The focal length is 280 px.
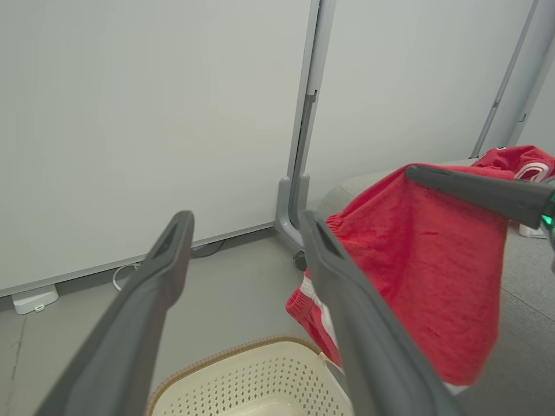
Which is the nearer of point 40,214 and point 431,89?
point 40,214

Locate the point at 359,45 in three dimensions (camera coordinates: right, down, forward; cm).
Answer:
(23.7, -46.8, 80.2)

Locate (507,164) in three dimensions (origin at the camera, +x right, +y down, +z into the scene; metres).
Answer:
(0.416, -0.079, 0.522)

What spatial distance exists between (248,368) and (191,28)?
0.670 meters

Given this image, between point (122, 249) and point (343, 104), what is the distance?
0.767 meters

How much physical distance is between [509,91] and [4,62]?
5.945 feet

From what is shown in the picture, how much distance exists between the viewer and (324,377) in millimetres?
468

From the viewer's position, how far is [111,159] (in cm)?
58.9

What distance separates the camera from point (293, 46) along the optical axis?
70.4cm

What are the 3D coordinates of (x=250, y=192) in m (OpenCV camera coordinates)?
(-0.081, -0.048, 0.849)

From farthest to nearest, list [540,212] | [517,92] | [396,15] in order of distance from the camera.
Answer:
[517,92], [396,15], [540,212]

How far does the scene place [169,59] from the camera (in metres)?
0.562

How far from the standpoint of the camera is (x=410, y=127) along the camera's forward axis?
1.108 m

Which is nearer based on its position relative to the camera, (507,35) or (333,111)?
(333,111)

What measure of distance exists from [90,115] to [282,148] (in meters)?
0.502

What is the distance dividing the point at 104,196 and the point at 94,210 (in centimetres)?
4.3

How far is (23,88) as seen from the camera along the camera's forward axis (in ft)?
1.477

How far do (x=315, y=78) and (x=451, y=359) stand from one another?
2.496 feet

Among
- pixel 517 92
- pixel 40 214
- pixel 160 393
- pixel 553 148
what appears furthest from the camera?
pixel 517 92

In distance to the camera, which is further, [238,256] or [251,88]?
[238,256]

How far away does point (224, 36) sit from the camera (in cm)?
60.2

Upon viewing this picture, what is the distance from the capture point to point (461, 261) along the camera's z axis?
0.175 metres

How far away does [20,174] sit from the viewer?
1.656 ft
